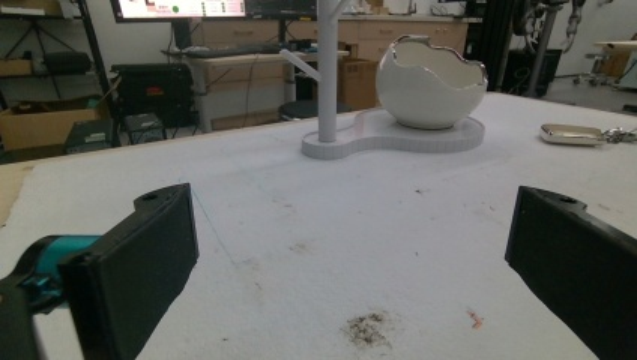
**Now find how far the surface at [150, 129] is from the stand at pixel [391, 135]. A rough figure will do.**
1.43 metres.

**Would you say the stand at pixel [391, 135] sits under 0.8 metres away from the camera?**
Yes.

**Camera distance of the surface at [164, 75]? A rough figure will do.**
2.25 metres.

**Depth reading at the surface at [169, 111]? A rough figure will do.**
2.36 metres.

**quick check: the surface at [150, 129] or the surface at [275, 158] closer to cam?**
The surface at [275, 158].

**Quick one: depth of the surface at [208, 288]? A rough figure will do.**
0.18 metres.

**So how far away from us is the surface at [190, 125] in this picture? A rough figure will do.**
2.43 metres.

